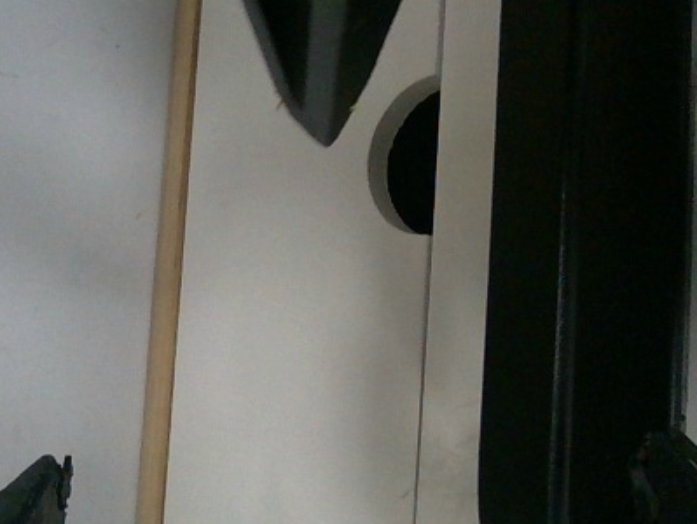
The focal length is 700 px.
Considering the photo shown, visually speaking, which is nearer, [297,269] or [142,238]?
[297,269]

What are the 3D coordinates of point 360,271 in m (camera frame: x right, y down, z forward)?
(0.003, 0.003, 0.182)

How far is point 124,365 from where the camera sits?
9.34 inches

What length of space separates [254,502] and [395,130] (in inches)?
4.38

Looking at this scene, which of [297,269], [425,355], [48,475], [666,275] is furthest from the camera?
[297,269]

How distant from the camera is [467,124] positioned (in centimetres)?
15.7

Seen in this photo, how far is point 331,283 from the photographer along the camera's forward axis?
18.8 cm

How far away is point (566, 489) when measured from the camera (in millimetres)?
109

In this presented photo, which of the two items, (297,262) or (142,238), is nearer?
(297,262)

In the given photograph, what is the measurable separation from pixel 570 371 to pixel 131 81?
7.66 inches

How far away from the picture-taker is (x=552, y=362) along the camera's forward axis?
0.366 feet

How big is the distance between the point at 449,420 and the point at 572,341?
0.051 m

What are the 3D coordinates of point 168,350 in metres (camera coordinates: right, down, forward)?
(-0.063, 0.031, 0.236)

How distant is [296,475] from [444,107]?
0.103 metres

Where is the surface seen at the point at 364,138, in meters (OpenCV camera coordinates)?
(0.004, -0.032, 0.187)

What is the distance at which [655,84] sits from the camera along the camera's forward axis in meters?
0.127

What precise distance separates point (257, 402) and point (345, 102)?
0.432 ft

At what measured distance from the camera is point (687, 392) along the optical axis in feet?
0.423

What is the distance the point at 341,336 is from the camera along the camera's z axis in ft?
0.599

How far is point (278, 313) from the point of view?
0.657ft

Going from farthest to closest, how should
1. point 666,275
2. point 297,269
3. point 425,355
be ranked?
point 297,269 > point 425,355 > point 666,275

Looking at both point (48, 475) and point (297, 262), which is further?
point (297, 262)

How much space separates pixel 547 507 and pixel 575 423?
0.014 meters
